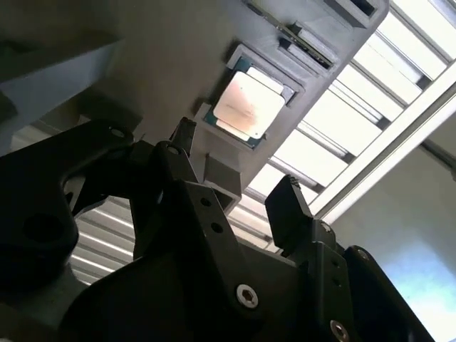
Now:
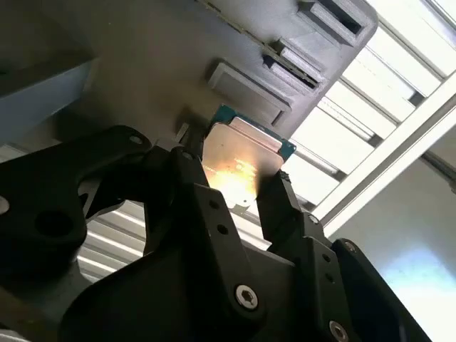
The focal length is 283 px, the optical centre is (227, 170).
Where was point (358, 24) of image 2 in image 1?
[371, 6]
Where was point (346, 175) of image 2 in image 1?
[355, 157]
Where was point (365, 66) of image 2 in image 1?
[374, 49]
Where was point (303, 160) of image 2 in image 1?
[312, 142]
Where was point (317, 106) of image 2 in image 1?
[328, 89]
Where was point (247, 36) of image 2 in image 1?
[266, 18]
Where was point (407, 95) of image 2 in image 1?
[414, 79]
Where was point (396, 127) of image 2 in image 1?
[403, 110]
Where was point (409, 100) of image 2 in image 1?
[416, 83]
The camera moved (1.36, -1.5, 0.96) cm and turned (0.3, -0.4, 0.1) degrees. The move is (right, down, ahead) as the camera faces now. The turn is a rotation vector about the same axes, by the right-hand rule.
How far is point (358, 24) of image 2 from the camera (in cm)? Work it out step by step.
Match in image 1: (371, 6)
Lens distortion: small
With the camera's turn undone = (371, 6) rotated by (-0.3, 0.4, -0.1) degrees = (373, 7)
Parallax in y = 7 - 24 = -17 px
Pixels from centre = 7 - 170 = -163 px
Depth = (focal length * move down - pixels from centre * move ahead) / parallax = (283 * (-1.5) - (-163) * 0.96) / (-17) = (-424.5 - (-156.48)) / (-17) = -268.02 / (-17) = 15.8 cm
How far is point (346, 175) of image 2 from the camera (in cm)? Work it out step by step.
Match in image 1: (355, 157)
Lens distortion: small
With the camera's turn undone = (355, 157) rotated by (-0.3, 0.4, -0.1) degrees = (357, 158)
Parallax in y = 158 - 175 = -17 px
Pixels from centre = 158 - 170 = -12 px
Depth = (focal length * move down - pixels from centre * move ahead) / parallax = (283 * (-1.5) - (-12) * 0.96) / (-17) = (-424.5 - (-11.52)) / (-17) = -412.98 / (-17) = 24.3 cm
